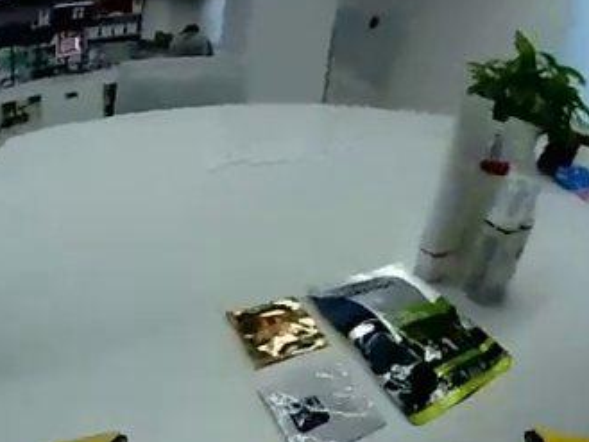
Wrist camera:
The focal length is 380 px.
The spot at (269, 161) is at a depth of 64.4 centimetres.
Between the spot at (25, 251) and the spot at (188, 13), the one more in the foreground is the spot at (25, 251).
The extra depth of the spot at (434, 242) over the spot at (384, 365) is 8.9 centimetres.
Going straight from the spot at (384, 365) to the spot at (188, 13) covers 659.3 centimetres.
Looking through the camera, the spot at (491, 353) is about 26.8 centimetres away.
